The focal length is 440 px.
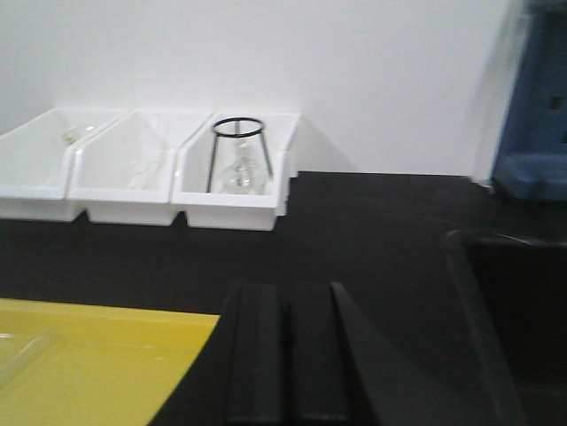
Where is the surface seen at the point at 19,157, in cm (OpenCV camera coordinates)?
(-44.0, -7.1, 73.4)

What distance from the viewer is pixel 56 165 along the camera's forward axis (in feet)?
2.667

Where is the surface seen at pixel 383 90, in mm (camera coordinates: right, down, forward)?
(165, -183, 729)

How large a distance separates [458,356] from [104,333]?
357mm

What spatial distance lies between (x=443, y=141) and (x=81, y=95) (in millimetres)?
657

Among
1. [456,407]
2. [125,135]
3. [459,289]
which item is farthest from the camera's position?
[125,135]

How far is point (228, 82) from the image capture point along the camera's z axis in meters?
0.762

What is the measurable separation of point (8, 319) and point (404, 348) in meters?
0.418

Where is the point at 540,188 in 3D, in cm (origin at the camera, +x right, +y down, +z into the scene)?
(38.2, -1.7, 65.5)

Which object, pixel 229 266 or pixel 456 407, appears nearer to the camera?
pixel 456 407

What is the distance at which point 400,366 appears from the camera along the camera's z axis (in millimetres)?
80

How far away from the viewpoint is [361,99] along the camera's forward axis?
742mm

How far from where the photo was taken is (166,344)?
0.447m

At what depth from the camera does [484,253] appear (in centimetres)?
59.8

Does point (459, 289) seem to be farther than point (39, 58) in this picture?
No

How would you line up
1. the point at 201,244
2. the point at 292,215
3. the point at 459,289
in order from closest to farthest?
the point at 459,289 < the point at 201,244 < the point at 292,215

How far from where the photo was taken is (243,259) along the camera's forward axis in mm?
583

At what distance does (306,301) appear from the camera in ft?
0.343

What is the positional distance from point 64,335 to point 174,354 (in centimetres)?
12.5

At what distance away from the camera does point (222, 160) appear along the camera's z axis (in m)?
0.677

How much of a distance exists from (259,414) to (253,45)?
71.7 centimetres

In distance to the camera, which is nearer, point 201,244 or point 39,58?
point 201,244

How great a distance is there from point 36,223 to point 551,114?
2.682ft
